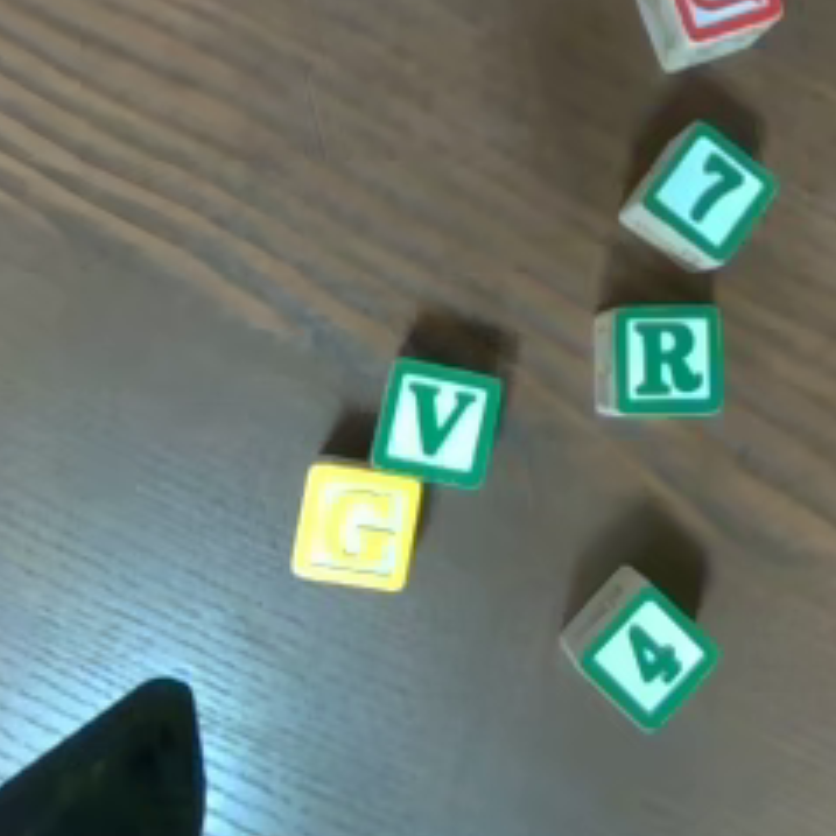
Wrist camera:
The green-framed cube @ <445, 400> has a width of 31 millimetres.
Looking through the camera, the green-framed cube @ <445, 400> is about 305 millimetres away.
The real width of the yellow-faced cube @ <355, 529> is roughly 29 millimetres.
